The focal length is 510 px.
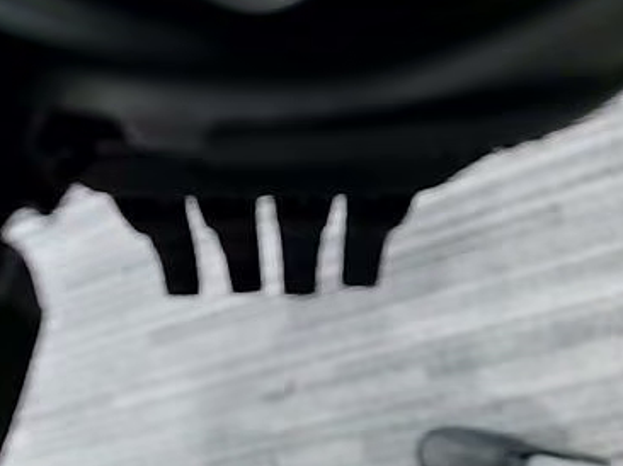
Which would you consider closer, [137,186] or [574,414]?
[137,186]

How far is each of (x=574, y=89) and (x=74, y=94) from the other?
0.052m

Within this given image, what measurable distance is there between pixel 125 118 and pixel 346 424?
598mm

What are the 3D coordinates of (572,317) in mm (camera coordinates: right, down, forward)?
(285, 94, 571)

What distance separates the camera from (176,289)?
164 millimetres

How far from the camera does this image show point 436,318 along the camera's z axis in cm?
60.4

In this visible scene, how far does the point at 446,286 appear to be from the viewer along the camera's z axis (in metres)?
0.610

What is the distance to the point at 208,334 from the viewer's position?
67.8cm

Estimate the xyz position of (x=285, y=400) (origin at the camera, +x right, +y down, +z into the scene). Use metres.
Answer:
(-0.034, 0.213, 0.627)

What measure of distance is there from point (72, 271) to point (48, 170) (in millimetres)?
793

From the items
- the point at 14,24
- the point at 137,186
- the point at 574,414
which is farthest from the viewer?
the point at 574,414

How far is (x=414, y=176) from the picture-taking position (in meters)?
0.076

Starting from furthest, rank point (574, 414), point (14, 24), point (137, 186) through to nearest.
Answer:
point (574, 414) > point (137, 186) > point (14, 24)

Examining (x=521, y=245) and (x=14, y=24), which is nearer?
(x=14, y=24)

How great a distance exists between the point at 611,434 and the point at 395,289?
274 millimetres

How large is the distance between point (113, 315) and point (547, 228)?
0.587 metres

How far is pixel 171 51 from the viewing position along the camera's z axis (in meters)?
0.050

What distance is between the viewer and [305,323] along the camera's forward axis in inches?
25.24

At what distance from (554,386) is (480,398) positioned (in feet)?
0.252

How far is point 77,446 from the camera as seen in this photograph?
71.1 cm

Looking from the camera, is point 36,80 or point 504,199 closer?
point 36,80

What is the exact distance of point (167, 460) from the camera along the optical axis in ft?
2.164

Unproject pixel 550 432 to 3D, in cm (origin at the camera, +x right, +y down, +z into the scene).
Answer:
(26.1, 21.9, 54.9)
